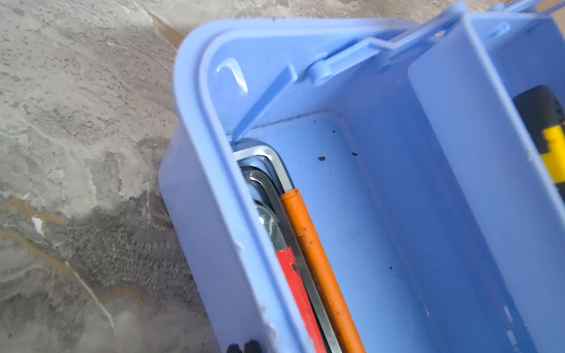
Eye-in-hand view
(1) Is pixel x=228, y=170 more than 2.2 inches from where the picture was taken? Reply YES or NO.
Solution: YES
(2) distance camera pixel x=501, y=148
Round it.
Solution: I'd say 0.13 meters.
